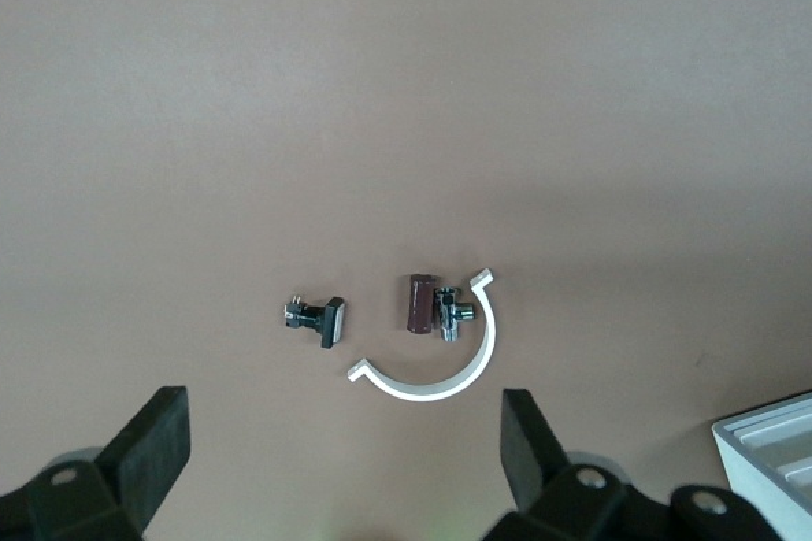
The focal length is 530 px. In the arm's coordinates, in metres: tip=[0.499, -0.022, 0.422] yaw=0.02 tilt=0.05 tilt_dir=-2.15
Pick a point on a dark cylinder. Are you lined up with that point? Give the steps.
Dark cylinder: at (421, 315)
Where the gripper would land: (381, 223)
Error right in the image ≈ 0.042 m
Error up in the image ≈ -0.100 m
Image right, in the arm's axes = (cos(yaw), sin(yaw)) = (cos(0.02), sin(0.02)) = (1.000, 0.020)
Image up, in the arm's axes = (-sin(yaw), cos(yaw)) = (-0.020, 1.000)
Move = error right × image right + error up × image up = 0.042 × (1.000, 0.020) + (-0.100) × (-0.020, 1.000) = (0.044, -0.099) m
Goal = tip + move = (0.499, -0.022) + (0.044, -0.099) = (0.543, -0.121) m
Distance to move = √(0.044² + (-0.099)²) = 0.108 m
Lined up (within 0.02 m)? 0.108 ≥ 0.02, so no
